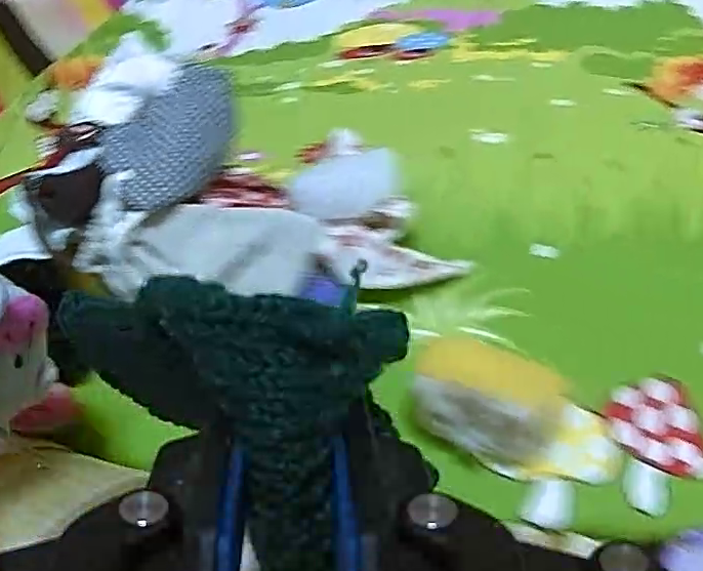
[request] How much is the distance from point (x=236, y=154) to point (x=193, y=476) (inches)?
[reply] 16.8
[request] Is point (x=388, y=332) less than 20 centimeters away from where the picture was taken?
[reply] yes
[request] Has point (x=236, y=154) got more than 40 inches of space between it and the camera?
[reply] no
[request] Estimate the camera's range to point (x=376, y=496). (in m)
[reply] 0.088
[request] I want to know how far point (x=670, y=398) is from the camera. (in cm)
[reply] 27.8
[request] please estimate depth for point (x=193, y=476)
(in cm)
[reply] 8.9
